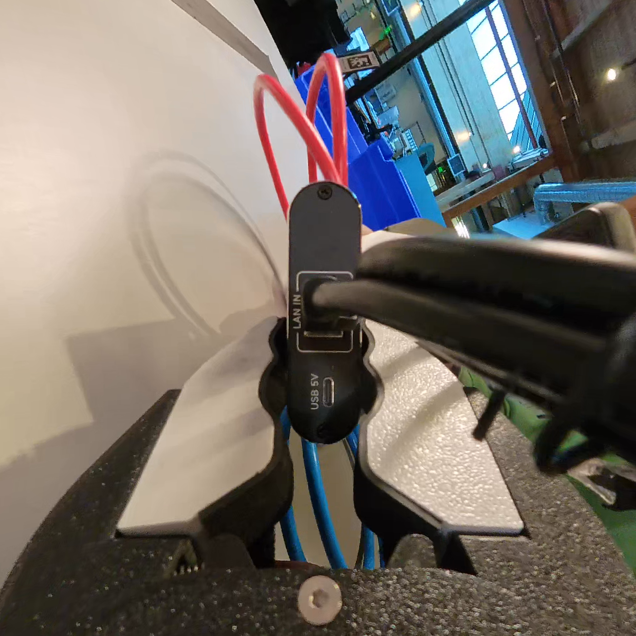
Between the spot at pixel <71, 246> and the switch at <325, 245>, what's the distance in cm? -> approximately 9.6 centimetres
So how far away from us is the spot at pixel <71, 246> in this picture in cm? -> approximately 13.8 centimetres
Depth reading at the switch at <325, 245> in cm? -> approximately 11.2 centimetres
Estimate depth: the spot at pixel <94, 86>. Report lengths in cm. -> approximately 19.2 centimetres
Tell me if the spot at pixel <170, 366> is farther away than the spot at pixel <591, 229>. -> no
Calculate the distance from the spot at pixel <591, 229> to the spot at pixel <608, 72>. Report lengths in cm. -> approximately 598.8 centimetres
